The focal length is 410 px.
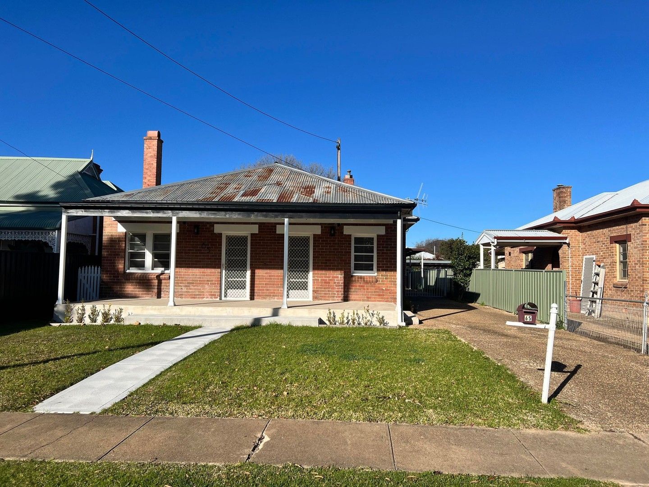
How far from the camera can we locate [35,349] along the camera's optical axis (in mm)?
8039

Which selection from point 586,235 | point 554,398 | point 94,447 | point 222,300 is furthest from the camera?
point 586,235

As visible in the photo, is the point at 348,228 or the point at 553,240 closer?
the point at 348,228

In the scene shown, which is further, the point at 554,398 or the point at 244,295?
the point at 244,295

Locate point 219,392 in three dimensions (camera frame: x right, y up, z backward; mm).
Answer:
(-1418, -2022, -5566)

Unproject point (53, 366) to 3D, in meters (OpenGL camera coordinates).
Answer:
(-4.53, -2.06, -6.88)

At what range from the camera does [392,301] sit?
13.2 metres

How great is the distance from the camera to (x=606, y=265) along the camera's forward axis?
14789 millimetres

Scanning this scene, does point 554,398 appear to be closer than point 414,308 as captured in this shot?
Yes

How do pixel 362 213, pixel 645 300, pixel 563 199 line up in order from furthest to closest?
pixel 563 199 > pixel 362 213 > pixel 645 300

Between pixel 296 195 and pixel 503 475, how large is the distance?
9700 millimetres

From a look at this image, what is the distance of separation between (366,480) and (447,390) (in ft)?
8.92

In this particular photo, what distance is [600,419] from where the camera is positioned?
5008 mm

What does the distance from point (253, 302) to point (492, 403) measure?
8.52 metres

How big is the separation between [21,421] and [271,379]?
303 cm

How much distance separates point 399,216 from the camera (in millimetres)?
11258

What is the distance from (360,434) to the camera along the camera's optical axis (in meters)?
4.41

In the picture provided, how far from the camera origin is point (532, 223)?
2225 centimetres

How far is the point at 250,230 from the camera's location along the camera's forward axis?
13.4 metres

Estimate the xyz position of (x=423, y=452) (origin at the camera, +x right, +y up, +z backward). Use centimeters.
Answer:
(96, -203, -400)

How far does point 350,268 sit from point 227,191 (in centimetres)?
460

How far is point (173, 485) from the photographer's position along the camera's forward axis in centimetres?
331

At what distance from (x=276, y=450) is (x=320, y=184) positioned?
1066cm
